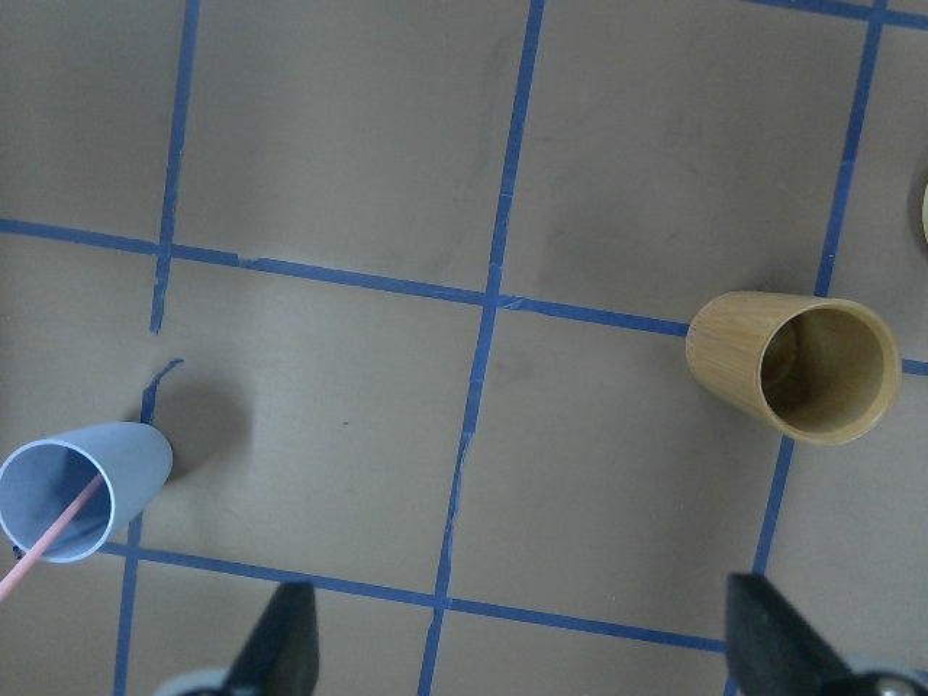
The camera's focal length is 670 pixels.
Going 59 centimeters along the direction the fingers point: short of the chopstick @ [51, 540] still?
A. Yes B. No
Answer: B
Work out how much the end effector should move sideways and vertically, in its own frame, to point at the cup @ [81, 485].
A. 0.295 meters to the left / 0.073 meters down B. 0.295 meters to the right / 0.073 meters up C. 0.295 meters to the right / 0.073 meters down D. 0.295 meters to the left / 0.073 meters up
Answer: A
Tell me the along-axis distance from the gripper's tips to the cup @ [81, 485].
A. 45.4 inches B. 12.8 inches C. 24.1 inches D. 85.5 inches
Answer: B
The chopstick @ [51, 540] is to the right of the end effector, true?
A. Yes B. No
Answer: B
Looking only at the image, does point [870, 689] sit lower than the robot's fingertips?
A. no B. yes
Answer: B
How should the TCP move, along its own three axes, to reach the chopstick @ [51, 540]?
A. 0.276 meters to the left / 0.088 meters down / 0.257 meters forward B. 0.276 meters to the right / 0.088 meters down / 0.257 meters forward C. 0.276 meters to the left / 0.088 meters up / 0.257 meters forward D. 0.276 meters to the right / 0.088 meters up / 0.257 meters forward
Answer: A
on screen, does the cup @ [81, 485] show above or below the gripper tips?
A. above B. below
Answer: A
